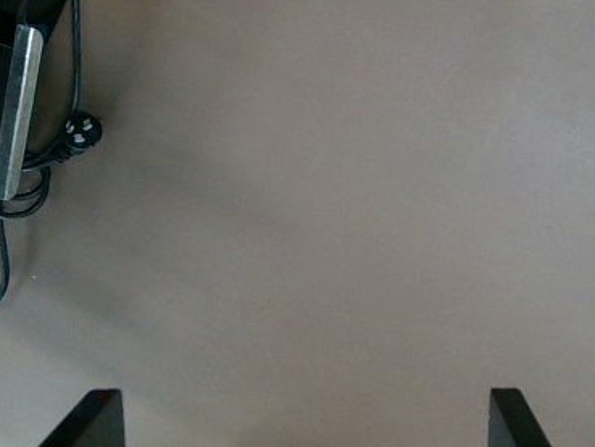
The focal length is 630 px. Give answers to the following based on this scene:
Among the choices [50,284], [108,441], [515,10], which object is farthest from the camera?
[50,284]

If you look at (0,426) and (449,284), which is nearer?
(449,284)

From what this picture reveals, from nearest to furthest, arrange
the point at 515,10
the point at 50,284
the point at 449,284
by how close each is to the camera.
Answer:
the point at 515,10
the point at 449,284
the point at 50,284

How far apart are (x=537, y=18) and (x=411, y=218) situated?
0.716 ft

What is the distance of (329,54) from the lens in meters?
0.570

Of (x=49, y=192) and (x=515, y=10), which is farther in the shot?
(x=49, y=192)

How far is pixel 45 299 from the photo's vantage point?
65.5cm

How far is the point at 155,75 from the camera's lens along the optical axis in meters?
0.596

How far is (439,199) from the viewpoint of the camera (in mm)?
580

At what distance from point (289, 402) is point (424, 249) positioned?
0.670 ft

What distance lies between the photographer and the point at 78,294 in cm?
64.8

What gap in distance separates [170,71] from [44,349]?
303 millimetres

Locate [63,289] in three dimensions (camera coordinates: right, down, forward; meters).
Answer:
(-0.224, 0.063, 0.650)

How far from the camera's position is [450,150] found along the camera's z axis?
0.570 meters

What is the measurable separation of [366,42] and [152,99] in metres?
0.208

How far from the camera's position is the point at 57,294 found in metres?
0.652

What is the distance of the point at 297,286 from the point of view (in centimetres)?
61.6

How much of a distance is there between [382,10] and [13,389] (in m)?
0.520

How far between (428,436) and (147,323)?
29.8 centimetres

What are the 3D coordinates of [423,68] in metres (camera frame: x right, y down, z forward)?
(0.117, -0.143, 0.560)

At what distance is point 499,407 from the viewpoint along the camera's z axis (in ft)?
0.419

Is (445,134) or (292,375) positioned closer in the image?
(445,134)

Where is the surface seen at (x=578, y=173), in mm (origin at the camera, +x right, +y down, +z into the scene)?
(263, -46, 556)
